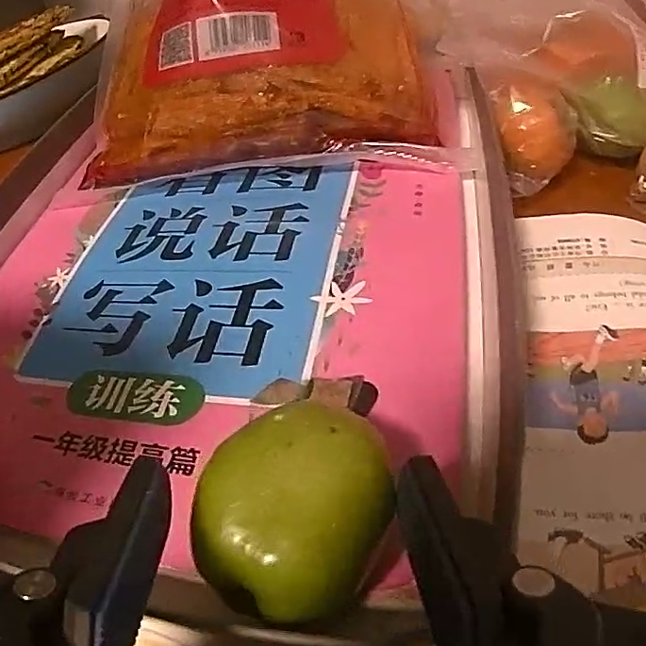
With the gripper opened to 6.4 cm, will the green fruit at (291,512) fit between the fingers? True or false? True
